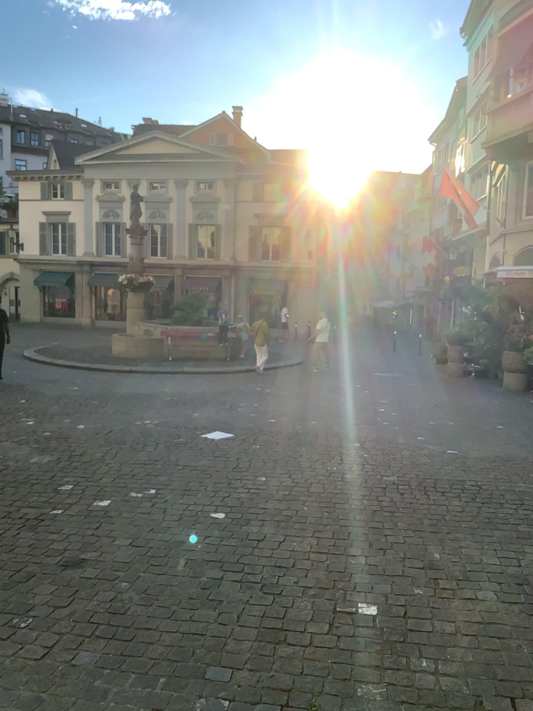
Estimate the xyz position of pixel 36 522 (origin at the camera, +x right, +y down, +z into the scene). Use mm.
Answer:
(-1453, 1105, 3771)

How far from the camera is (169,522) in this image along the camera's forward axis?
12.4 ft

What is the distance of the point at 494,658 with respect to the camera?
7.72ft

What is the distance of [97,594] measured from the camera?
9.28 ft

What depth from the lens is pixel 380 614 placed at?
2672 millimetres

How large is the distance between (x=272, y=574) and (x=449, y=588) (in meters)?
0.88

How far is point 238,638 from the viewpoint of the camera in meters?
2.46

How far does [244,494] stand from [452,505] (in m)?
1.47

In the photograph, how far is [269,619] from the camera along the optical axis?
2.61m

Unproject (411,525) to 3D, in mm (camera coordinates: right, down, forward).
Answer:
(921, 1122, 3768)

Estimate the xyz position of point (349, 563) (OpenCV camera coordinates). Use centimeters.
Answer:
(45, 116, 319)

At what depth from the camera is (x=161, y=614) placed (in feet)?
8.71

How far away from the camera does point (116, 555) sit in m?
3.27

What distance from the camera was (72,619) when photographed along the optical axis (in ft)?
8.55
